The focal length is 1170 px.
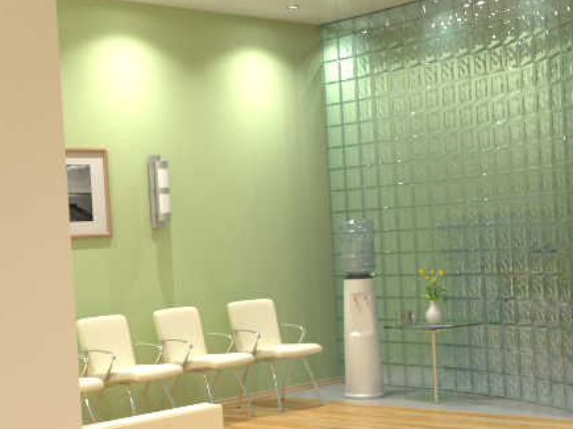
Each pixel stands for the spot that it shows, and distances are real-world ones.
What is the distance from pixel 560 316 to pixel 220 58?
3.56m

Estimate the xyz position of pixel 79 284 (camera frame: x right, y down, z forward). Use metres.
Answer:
(-1.58, 0.54, 8.80)

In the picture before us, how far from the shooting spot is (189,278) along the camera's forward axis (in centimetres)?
965

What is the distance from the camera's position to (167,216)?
9.33 metres

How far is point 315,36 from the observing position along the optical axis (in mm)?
11007

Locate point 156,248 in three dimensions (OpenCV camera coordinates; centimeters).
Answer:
(-106, 27, 941)

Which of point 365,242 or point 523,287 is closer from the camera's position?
point 523,287

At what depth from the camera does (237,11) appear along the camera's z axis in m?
10.1

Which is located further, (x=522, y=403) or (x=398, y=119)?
(x=398, y=119)

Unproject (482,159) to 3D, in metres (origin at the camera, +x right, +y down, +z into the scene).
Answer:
(1.58, -0.44, 9.64)

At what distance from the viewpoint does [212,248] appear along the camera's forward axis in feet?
32.4

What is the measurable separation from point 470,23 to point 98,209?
3.38 meters

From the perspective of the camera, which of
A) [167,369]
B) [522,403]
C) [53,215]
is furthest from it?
[522,403]

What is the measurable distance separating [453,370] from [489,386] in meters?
0.43

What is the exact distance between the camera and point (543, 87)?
8.89 m

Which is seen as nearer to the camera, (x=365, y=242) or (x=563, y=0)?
(x=563, y=0)

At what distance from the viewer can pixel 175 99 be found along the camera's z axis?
9.66 m

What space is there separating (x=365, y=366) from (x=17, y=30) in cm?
669

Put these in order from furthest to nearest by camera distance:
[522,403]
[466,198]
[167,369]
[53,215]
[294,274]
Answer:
[294,274], [466,198], [522,403], [167,369], [53,215]

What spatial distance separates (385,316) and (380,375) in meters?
0.81

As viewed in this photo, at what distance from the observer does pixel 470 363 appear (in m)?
9.83

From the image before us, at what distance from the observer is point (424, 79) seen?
1017 cm

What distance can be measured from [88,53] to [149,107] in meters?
0.71
